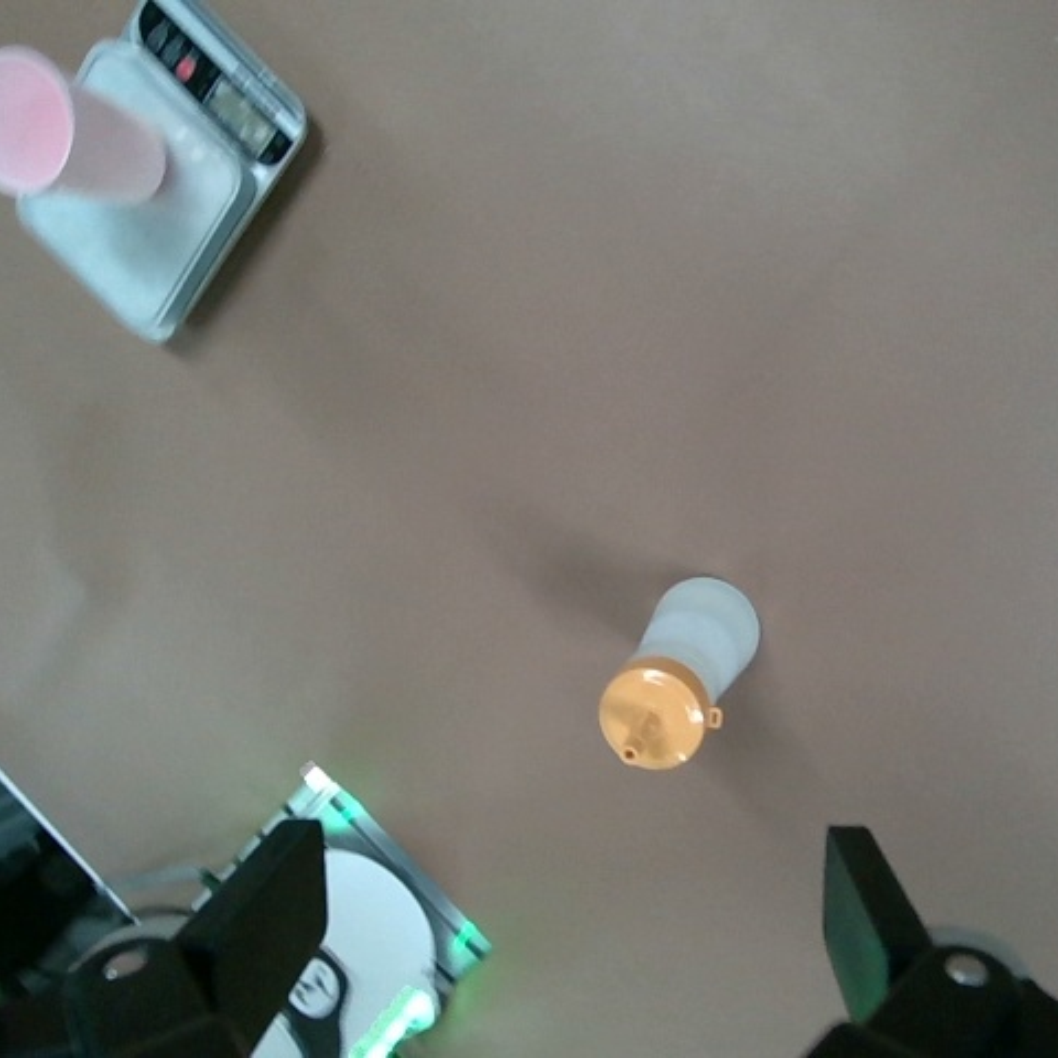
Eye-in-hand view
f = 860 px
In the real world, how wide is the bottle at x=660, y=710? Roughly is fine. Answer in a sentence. A gripper closing on the bottle at x=660, y=710 needs an opening of about 48 mm.
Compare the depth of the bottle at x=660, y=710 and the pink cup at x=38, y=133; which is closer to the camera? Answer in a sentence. Of the bottle at x=660, y=710 and the pink cup at x=38, y=133, the shallower in depth is the bottle.
